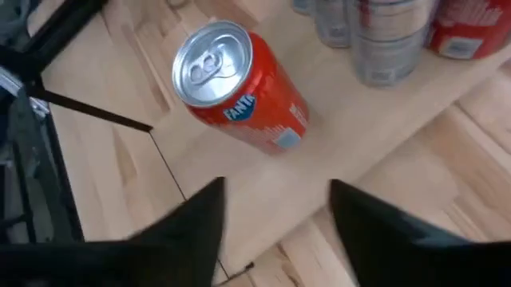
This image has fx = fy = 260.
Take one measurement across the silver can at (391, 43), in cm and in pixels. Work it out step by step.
Real size ≈ 4.5 cm
Opposite edges: (351, 43), (422, 43)
Size in pixels = 422 − 351 = 71 px
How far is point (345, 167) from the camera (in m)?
0.23
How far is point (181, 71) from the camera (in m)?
0.15
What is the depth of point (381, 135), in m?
0.22
